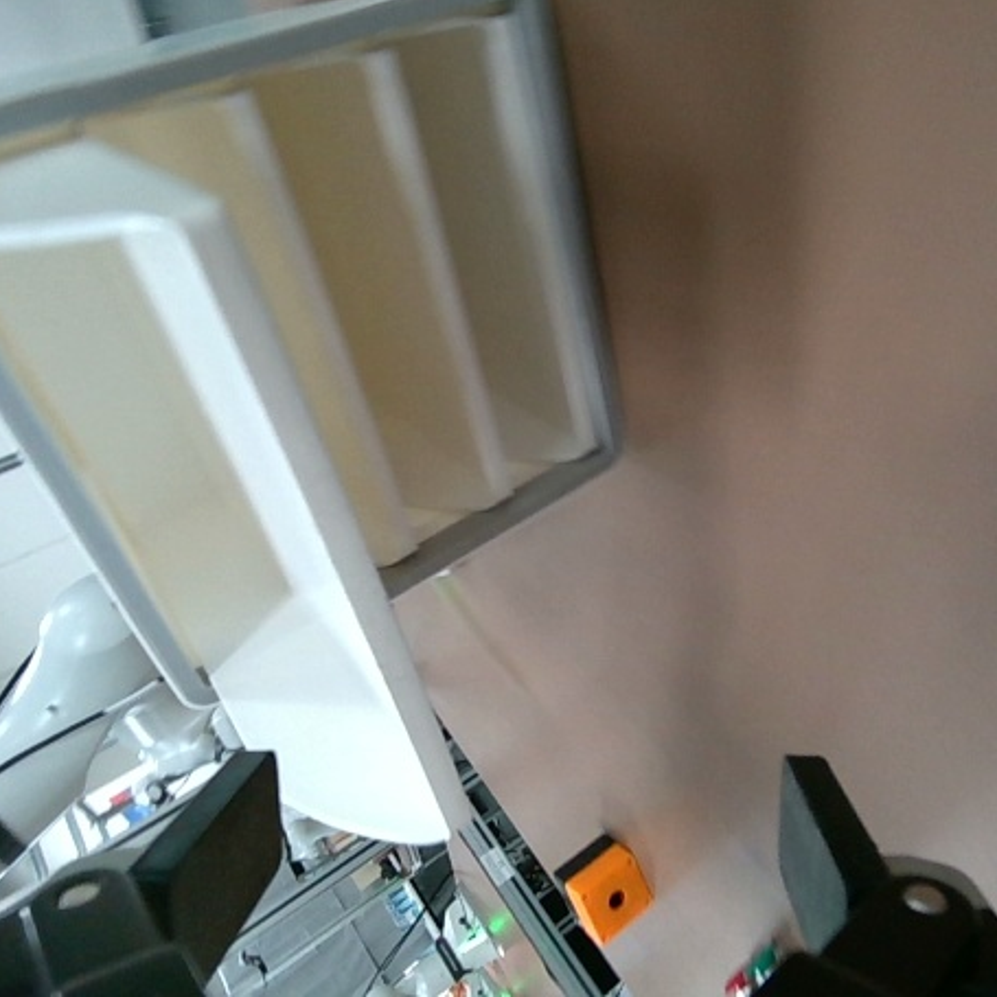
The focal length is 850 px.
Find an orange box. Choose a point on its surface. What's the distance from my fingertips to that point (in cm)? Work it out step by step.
Where the fingertips would meet: pixel (529, 801), depth ≈ 16.4 cm
Orange box: pixel (608, 888), depth ≈ 93.0 cm
Forward = object depth − fingertip depth = 93.0 − 16.4 = 76.6 cm
Right of the fingertips ≈ 3.8 cm
Down from the fingertips ≈ 38.6 cm
Straight-line distance = √(forward² + right² + down²) = √(76.6² + 3.8² + 38.6²) = 85.9 cm
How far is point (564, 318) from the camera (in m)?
0.490
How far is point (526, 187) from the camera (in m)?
0.452
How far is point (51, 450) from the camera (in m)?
0.347
